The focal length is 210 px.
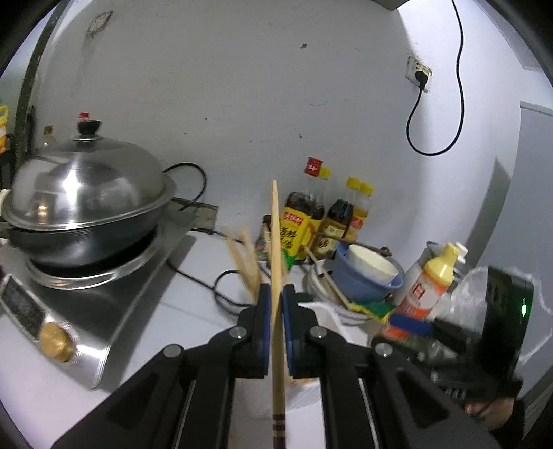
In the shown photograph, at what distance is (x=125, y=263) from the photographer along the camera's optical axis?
0.233 m

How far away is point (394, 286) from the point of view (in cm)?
34.7

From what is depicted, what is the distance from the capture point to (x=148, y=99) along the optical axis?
0.387 m

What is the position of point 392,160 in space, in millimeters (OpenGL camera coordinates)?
(323, 206, -491)

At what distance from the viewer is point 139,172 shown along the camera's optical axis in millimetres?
240

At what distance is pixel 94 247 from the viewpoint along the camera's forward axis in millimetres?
175

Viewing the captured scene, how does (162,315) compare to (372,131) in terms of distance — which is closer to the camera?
(162,315)

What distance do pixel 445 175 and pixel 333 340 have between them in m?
0.730

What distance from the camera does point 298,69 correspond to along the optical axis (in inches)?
15.18

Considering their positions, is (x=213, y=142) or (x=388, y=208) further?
(x=388, y=208)

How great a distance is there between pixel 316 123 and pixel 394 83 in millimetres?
268

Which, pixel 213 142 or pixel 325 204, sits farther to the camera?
pixel 325 204

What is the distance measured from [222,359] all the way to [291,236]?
0.378m

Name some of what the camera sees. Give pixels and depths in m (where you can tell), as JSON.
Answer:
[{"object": "lidded wok", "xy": [86, 207]}, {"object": "single bamboo chopstick", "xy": [275, 242], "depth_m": 0.156}, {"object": "induction cooker", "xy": [86, 304]}]

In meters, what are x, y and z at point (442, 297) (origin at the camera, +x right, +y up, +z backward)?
(0.308, -0.113, -0.283)

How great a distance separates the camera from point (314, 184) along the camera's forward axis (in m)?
0.420

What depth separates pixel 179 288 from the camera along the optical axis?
35.2 centimetres

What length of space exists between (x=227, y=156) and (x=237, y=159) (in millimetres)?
26
